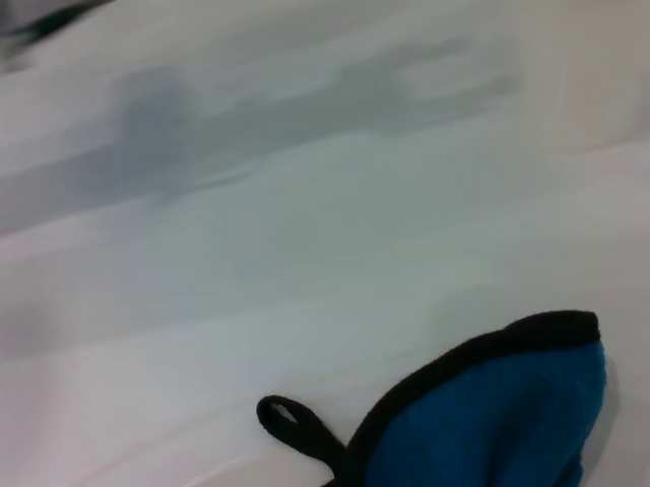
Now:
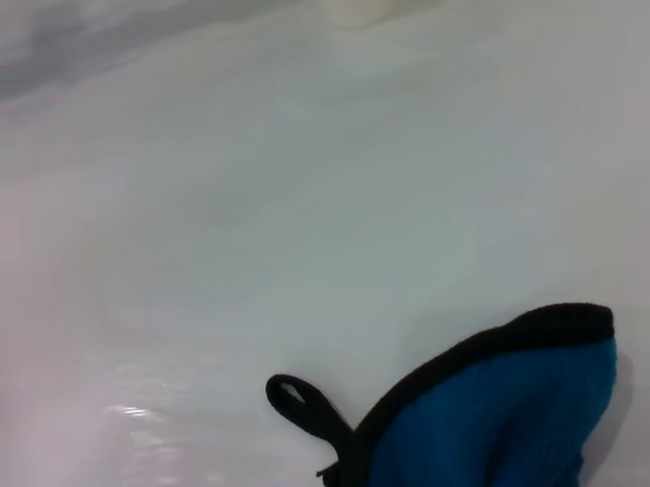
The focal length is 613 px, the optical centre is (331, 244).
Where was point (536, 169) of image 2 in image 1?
out of view
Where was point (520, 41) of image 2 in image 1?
out of view
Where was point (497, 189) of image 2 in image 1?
out of view
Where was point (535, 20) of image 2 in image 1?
out of view
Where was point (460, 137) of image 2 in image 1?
out of view
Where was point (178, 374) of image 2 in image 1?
out of view
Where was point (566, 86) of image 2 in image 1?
out of view
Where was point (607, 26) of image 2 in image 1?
out of view
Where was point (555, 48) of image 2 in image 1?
out of view
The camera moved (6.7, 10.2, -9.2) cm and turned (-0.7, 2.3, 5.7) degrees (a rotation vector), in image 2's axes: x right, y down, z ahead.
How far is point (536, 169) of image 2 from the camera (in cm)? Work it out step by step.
Same point in image 1: out of view, so can't triangulate
Estimated depth ~ 33.4 cm
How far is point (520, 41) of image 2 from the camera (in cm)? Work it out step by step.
Same point in image 1: out of view, so can't triangulate
Estimated depth ~ 36.5 cm
